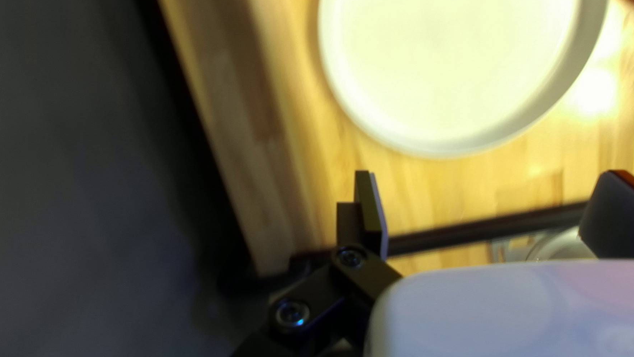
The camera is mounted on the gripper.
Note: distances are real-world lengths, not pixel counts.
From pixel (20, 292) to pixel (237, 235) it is 22.9 centimeters.
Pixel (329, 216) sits 45.2 centimeters from the camera.
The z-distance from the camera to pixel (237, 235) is 49.9 centimeters.
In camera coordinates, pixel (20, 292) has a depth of 31.8 centimeters.
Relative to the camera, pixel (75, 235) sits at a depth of 37.4 centimeters.
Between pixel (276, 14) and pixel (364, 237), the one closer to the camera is pixel (364, 237).
